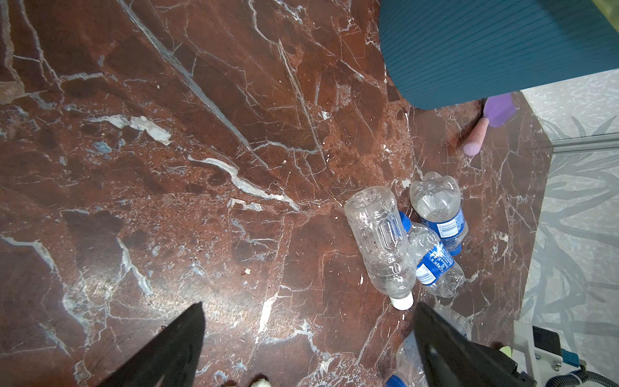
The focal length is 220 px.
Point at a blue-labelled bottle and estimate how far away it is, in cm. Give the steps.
Location: (435, 192)
Endpoints: (423, 176), (462, 240)
Size in pixels = √((462 − 423)² + (240 − 176)²) = 75 px
Physical size ≈ 11.0 cm
Depth = focal length × physical size ÷ size in pixels = 220 × 11.0 ÷ 75 = 32.3 cm
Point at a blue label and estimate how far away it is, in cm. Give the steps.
Location: (437, 261)
Endpoints: (424, 255), (441, 274)
Size in pixels = √((441 − 424)² + (274 − 255)²) = 25 px
Physical size ≈ 3.6 cm
Depth = focal length × physical size ÷ size in pixels = 220 × 3.6 ÷ 25 = 31.7 cm
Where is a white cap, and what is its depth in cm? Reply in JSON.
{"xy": [400, 304], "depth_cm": 29.3}
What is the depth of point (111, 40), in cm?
17.6
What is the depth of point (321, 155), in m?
0.273
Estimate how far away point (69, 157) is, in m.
0.167
